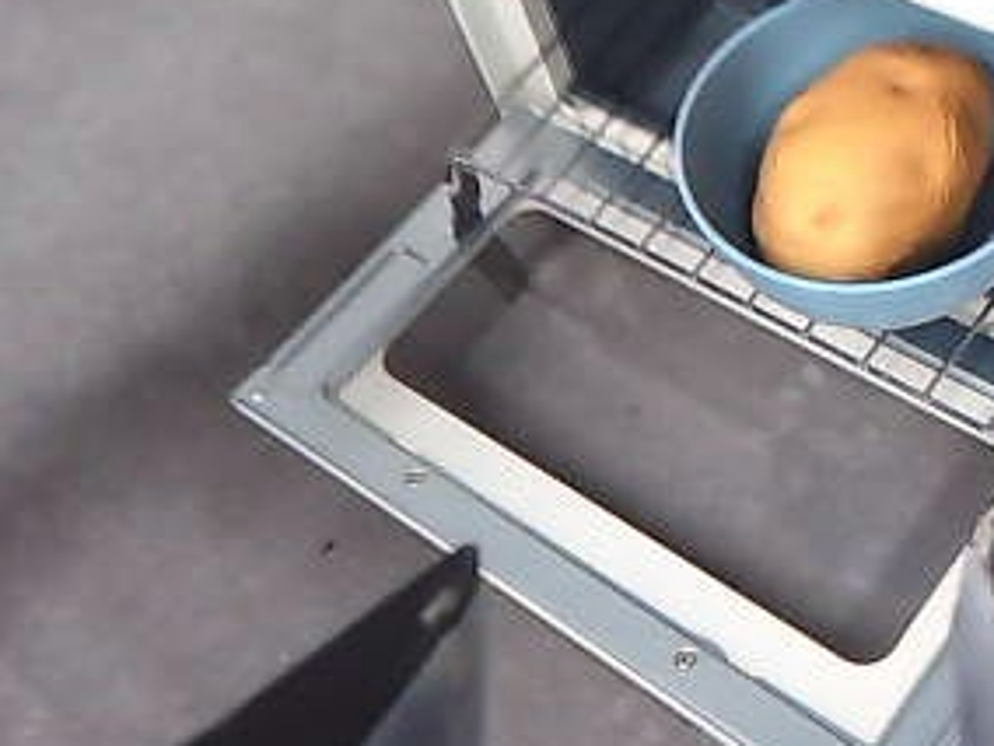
- With sorted(objs, key=lambda o: -o.x), would the potato appear after or before a detection at the image's centre column?
- before
- Swinging the camera left or right: which one points it more away from the blue bowl near 754,75?
- left
